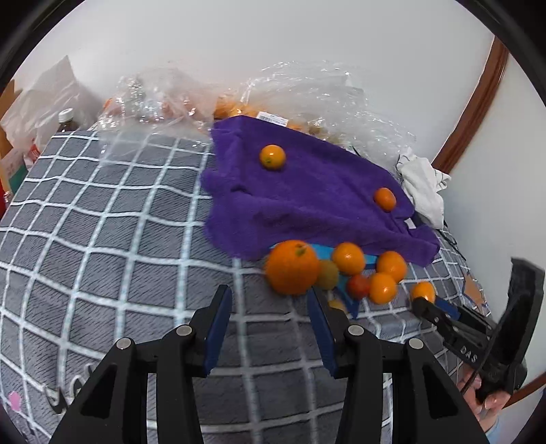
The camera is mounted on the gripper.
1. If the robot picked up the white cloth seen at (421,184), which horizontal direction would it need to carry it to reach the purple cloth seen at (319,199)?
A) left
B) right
A
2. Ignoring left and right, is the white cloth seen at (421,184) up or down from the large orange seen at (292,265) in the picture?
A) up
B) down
A
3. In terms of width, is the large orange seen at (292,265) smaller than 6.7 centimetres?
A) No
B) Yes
B
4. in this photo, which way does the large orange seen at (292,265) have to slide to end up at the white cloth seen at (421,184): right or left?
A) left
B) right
B
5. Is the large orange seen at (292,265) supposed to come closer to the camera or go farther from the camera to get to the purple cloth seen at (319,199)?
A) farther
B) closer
A
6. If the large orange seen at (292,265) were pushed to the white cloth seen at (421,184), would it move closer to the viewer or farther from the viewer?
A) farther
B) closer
A
